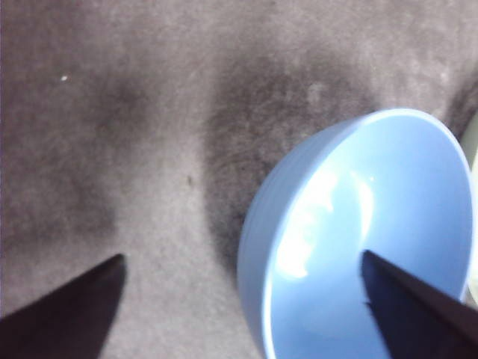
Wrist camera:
Expressed in the hand's own frame, the displacement to the bowl @ [377, 183] is 73 millimetres to the right, 2 millimetres up and 72 millimetres forward.
